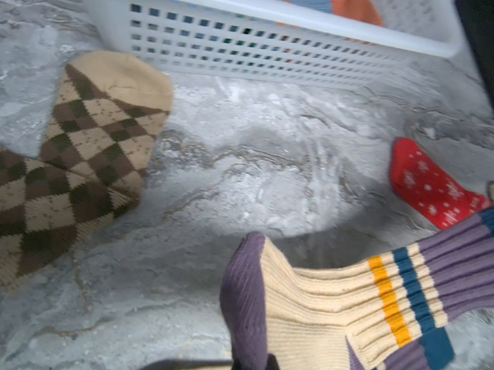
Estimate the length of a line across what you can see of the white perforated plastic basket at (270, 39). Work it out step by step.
Actual size ≈ 30.8 cm
Edges: (105, 43), (461, 43)
Size in the image = 461 - 105 = 356 px
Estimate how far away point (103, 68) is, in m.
0.203
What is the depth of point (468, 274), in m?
0.206
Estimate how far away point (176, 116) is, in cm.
23.6
